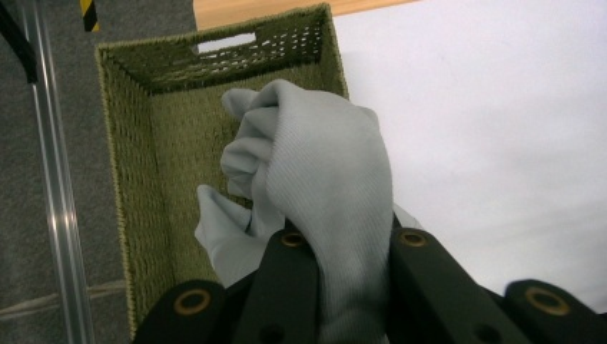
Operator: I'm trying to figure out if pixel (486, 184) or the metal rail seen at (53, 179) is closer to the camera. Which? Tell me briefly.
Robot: Should be pixel (486, 184).
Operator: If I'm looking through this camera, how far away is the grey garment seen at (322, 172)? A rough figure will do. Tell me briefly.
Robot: Looks like 8 cm.
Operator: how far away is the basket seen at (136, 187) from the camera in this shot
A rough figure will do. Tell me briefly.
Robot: Around 35 cm.
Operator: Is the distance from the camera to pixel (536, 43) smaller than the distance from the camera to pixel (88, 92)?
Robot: yep
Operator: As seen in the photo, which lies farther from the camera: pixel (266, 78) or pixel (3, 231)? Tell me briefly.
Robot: Pixel (3, 231) is further away.
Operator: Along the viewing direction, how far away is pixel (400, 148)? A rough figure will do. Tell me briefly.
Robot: Pixel (400, 148) sits about 44 cm away.
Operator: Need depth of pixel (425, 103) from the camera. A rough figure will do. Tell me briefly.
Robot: 45 cm from the camera.
